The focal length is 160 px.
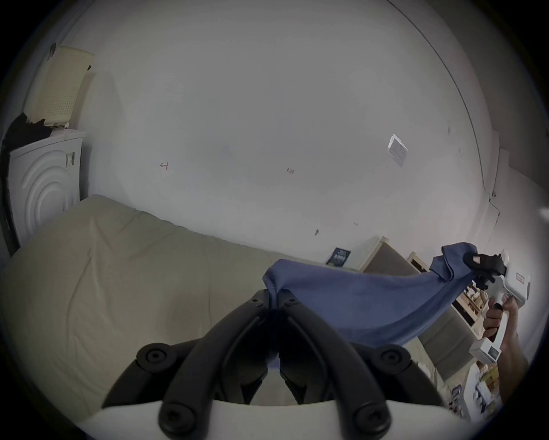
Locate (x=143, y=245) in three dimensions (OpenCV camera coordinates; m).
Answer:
(-0.531, 0.099, 0.513)

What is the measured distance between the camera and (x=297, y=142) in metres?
0.770

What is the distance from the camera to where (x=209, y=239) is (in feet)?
2.579

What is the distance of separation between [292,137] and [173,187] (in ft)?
2.198

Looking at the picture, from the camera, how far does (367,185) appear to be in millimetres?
959

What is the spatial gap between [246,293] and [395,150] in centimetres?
128.5

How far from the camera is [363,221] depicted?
3.553 feet

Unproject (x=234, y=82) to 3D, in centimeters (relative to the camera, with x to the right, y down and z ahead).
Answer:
(-19.1, -66.3, 57.9)

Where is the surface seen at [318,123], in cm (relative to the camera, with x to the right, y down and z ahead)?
(23.3, -51.3, 74.1)

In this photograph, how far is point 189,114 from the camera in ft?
1.991

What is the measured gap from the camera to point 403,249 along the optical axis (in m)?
1.381

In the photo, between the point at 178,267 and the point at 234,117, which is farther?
the point at 234,117

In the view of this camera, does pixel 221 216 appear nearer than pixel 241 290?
No

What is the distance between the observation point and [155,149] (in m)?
0.637

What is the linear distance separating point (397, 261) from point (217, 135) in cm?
136.6

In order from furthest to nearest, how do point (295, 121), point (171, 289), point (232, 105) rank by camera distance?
1. point (295, 121)
2. point (232, 105)
3. point (171, 289)

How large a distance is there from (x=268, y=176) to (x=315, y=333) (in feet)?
2.661

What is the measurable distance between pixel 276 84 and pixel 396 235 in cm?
151.9

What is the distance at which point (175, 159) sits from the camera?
0.686 metres

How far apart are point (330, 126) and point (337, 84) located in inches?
10.44

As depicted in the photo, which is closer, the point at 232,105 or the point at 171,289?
the point at 171,289

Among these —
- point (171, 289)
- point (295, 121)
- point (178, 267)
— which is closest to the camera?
point (171, 289)

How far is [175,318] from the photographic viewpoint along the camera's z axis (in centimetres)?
35.0
